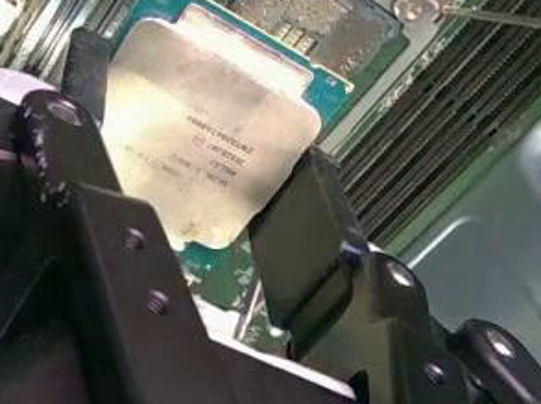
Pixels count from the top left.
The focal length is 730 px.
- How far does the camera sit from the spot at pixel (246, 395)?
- It's roughly 8.4 centimetres from the lens.
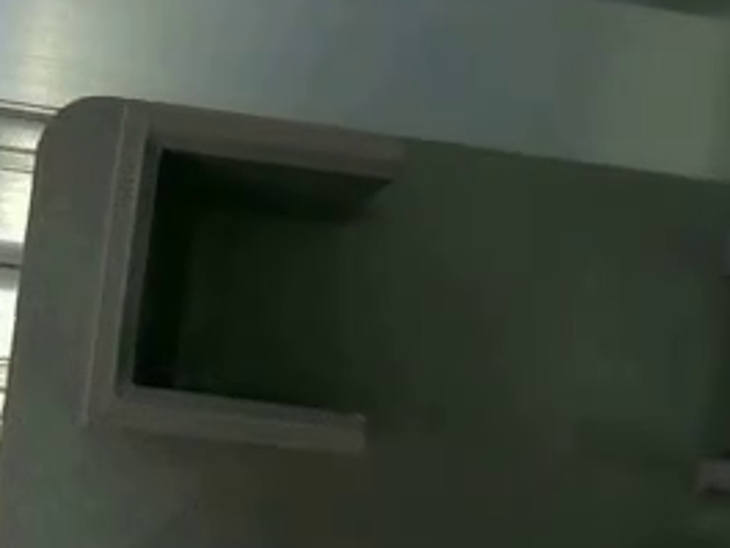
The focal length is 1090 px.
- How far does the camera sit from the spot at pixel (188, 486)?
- It's roughly 16.1 centimetres from the lens.
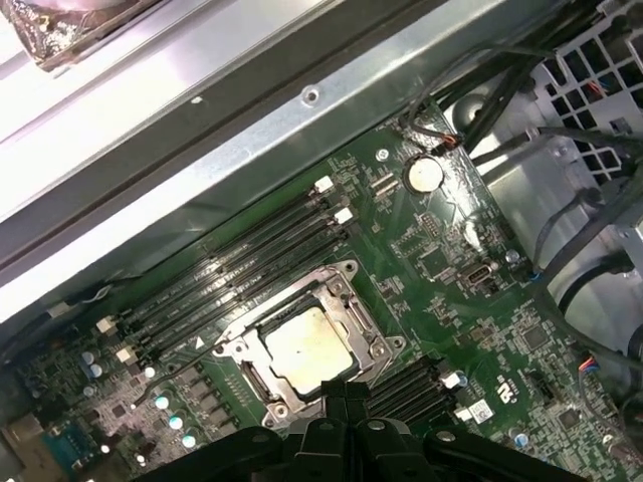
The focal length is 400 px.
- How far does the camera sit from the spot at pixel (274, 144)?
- It's roughly 9.1 centimetres from the lens.
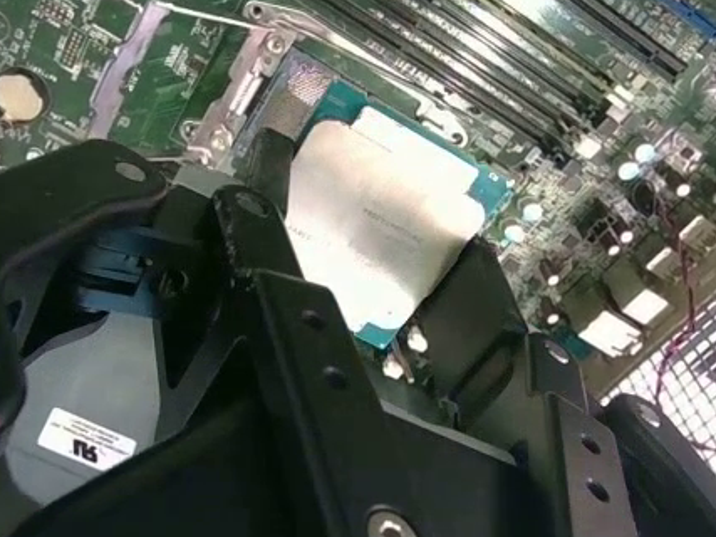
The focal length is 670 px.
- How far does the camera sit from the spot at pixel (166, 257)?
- It's roughly 10.3 centimetres from the lens.
